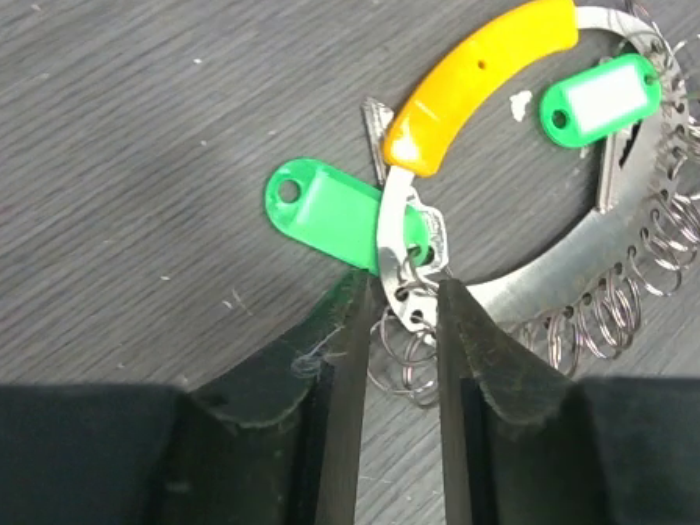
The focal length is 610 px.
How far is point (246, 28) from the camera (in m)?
0.16
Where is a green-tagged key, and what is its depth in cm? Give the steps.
Pixel: (591, 105)
Edges: (587, 71), (613, 131)
Span in pixels = sqrt((613 - 587)^2 + (131 - 71)^2) = 65 px
Physical span: about 2.1 cm
Distance = focal length * physical span / span in pixels = 610 * 2.1 / 65 = 19.7 cm
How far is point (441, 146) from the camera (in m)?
0.17
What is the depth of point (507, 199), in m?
0.19
